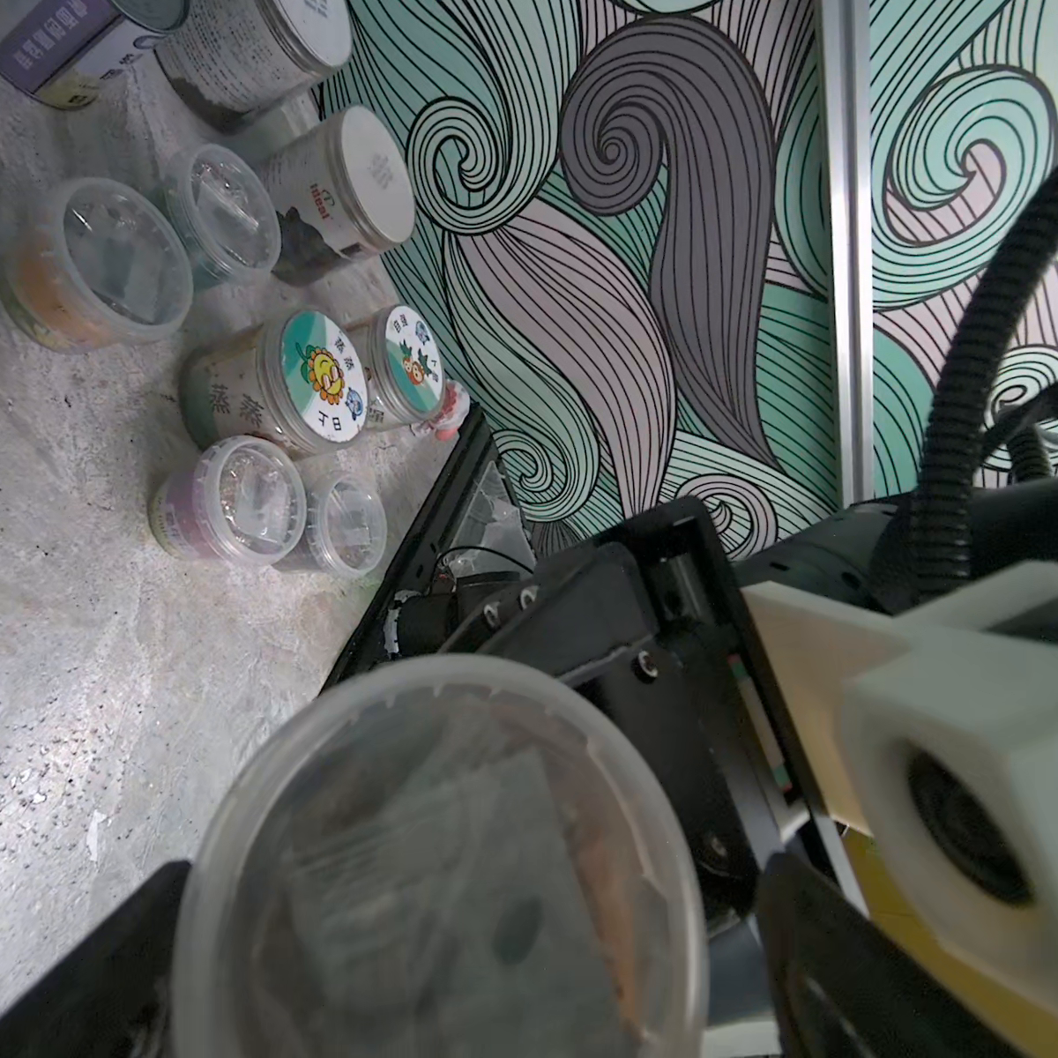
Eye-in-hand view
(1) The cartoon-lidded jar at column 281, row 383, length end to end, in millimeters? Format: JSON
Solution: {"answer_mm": 114}
